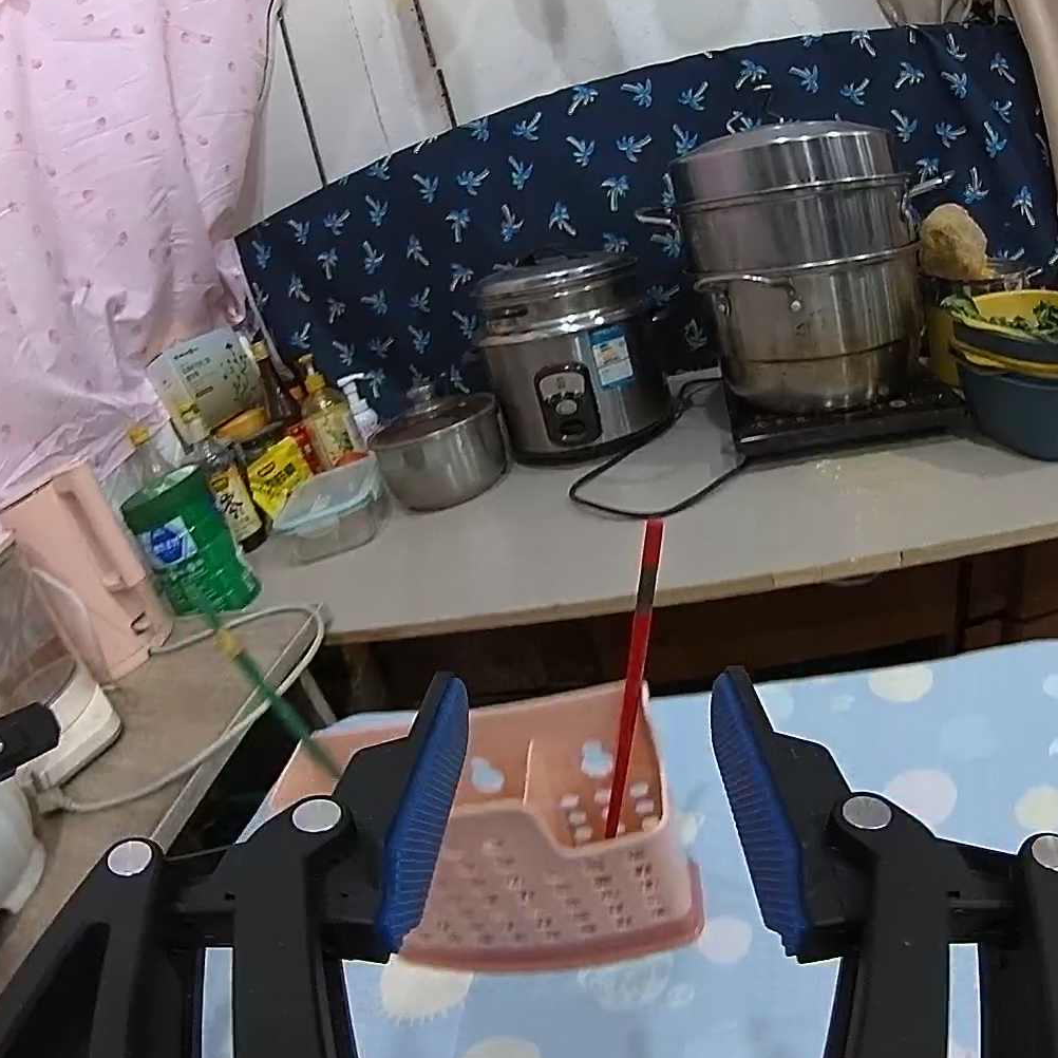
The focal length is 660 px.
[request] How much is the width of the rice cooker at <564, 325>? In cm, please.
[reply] approximately 22.3 centimeters
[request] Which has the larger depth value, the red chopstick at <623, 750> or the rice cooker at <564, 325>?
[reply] the rice cooker
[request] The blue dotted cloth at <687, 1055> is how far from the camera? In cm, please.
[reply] approximately 23.9 centimeters
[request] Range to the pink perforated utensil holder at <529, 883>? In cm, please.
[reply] approximately 27.0 centimeters
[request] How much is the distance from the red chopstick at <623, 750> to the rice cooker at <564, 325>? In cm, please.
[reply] approximately 61.0 centimeters
